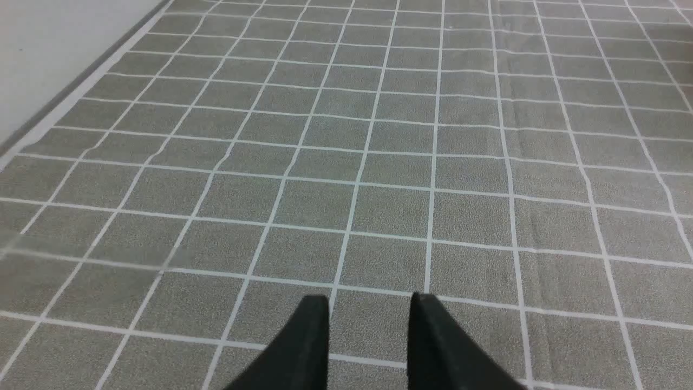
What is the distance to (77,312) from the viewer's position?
25.0 centimetres

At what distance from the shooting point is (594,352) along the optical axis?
0.755 feet

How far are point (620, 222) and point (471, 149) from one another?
0.10 metres

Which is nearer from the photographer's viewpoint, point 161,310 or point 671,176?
point 161,310

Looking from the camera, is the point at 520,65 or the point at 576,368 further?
the point at 520,65

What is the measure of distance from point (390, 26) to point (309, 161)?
0.708 feet

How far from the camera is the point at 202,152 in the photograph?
0.34m

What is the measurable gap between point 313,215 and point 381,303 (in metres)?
0.07

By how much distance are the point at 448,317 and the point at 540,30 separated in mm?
444

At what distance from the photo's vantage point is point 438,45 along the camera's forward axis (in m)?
0.45

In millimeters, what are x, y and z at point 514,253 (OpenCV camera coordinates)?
(92, 29, 273)

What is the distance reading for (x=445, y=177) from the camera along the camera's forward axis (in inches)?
12.61

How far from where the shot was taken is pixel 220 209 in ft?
0.99

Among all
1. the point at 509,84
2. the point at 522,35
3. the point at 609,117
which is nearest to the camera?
the point at 609,117

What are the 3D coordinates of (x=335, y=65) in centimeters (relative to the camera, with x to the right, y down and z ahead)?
(-1.2, -11.9, 42.9)

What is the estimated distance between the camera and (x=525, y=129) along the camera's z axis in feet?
1.17

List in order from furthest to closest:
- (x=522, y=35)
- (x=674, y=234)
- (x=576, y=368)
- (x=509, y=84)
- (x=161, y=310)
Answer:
(x=522, y=35), (x=509, y=84), (x=674, y=234), (x=161, y=310), (x=576, y=368)

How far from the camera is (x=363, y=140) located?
0.35 m

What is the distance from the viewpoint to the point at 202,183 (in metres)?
0.32

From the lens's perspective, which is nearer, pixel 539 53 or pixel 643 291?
pixel 643 291

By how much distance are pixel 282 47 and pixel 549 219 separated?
0.29 m

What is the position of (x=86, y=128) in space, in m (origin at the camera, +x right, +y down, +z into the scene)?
(-0.196, -0.054, 0.367)

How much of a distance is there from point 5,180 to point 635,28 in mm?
545
